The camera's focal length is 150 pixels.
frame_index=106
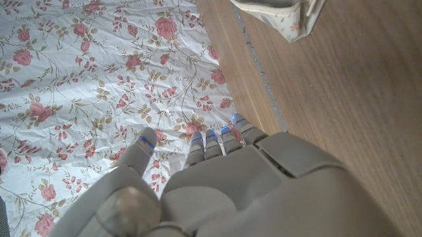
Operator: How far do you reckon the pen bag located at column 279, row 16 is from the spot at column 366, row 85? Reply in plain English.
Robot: Close to 9.1 centimetres.
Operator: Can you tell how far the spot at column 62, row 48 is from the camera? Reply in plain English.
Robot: About 55.0 centimetres.
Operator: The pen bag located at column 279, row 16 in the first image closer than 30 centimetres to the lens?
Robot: yep
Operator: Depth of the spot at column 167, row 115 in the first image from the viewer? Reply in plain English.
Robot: Close to 50.5 centimetres.
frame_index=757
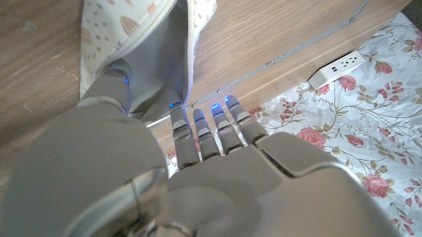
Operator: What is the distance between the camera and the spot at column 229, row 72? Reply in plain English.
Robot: 25.2 centimetres from the camera.
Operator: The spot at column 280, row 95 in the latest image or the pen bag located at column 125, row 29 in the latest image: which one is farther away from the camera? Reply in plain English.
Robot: The spot at column 280, row 95 in the latest image, it's more distant.
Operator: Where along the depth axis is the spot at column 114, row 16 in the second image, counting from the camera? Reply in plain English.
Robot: I'd say 8.9 centimetres.
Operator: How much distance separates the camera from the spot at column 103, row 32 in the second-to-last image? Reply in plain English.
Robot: I'd say 55.6 centimetres.
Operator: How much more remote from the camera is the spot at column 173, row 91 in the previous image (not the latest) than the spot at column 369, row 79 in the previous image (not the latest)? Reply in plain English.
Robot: Around 40.3 centimetres, I think.
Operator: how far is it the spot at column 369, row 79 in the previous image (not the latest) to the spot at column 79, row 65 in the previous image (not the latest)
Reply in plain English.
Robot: Just about 76.7 centimetres.
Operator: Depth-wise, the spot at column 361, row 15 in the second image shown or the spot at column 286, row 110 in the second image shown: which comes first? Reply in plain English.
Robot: The spot at column 361, row 15 in the second image shown sits closer.
